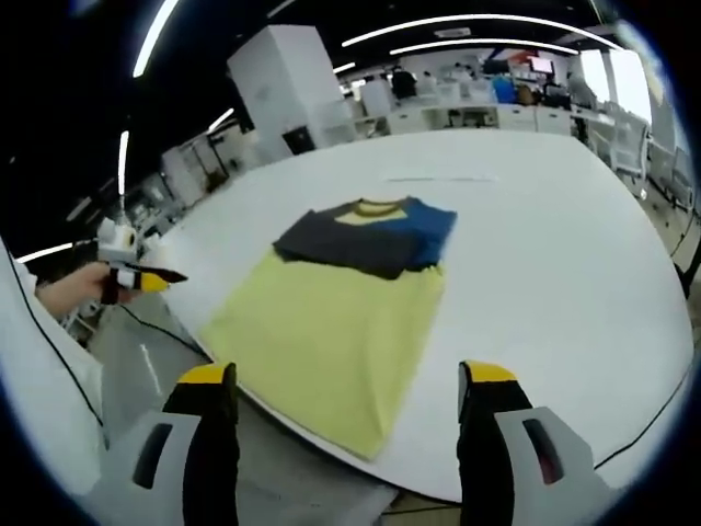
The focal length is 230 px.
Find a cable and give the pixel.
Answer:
(164,334)

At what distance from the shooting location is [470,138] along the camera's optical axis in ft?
2.326

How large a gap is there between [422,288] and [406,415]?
0.156 meters

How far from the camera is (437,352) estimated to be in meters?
0.215

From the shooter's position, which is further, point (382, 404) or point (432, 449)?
point (382, 404)

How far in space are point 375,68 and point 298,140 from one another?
5.818 m

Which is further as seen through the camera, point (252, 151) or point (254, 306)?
point (252, 151)

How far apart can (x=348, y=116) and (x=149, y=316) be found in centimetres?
273.1

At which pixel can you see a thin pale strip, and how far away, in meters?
[439,179], 0.510 meters

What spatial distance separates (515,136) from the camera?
24.85 inches

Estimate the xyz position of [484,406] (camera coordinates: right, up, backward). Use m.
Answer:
(0.054, -0.055, -0.067)

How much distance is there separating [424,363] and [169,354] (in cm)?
46.8

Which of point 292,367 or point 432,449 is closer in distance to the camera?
point 432,449

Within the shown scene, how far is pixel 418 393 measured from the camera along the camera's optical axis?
0.618 ft

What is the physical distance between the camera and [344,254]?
0.389 m

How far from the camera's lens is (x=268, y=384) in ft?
0.810

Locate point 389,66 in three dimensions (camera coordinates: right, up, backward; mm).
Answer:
(1302, 6056, -5120)

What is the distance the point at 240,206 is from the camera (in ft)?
3.085

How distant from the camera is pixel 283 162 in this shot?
1426 millimetres
